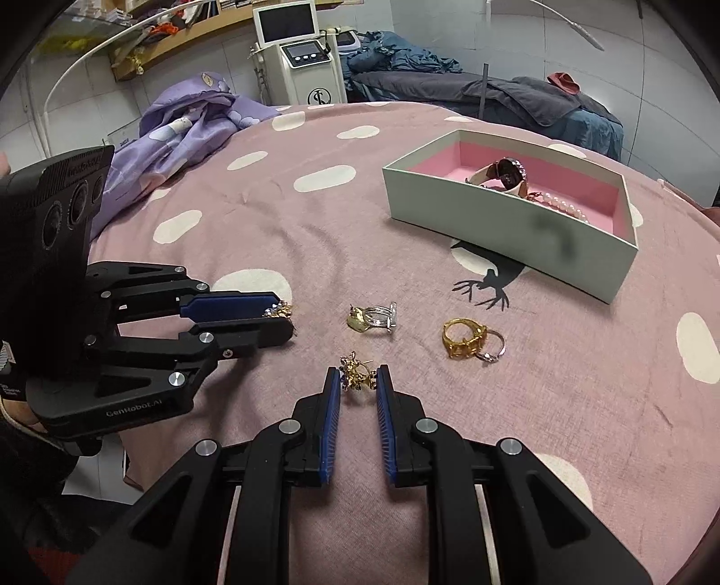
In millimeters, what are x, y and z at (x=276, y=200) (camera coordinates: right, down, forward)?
(-90, -112, 274)

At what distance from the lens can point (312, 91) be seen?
112.6 cm

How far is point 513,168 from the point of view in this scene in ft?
0.683

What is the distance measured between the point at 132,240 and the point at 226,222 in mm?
189

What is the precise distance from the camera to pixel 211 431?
123mm

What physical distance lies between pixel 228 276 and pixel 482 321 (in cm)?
18.1

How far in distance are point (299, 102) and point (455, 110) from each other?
0.808 m

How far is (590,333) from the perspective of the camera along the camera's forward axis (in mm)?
123

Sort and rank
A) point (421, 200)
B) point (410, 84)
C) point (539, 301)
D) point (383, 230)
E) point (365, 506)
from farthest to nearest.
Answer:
point (410, 84)
point (383, 230)
point (421, 200)
point (539, 301)
point (365, 506)

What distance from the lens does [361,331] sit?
0.518ft

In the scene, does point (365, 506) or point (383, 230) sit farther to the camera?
point (383, 230)

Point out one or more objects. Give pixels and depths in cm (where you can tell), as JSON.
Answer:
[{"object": "pearl bracelet", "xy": [565, 208]}, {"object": "purple blanket", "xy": [188, 122], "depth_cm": 39.1}, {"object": "white machine", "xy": [305, 59]}, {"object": "matching gold earring", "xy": [355, 375], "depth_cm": 13.5}]

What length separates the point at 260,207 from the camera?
27.0cm

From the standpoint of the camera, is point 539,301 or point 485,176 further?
point 485,176

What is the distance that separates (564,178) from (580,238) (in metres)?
0.150

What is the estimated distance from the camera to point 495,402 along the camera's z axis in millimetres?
114

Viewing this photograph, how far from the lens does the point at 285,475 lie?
0.063m

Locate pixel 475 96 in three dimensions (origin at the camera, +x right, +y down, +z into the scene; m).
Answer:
(0.400, -0.713, 0.688)
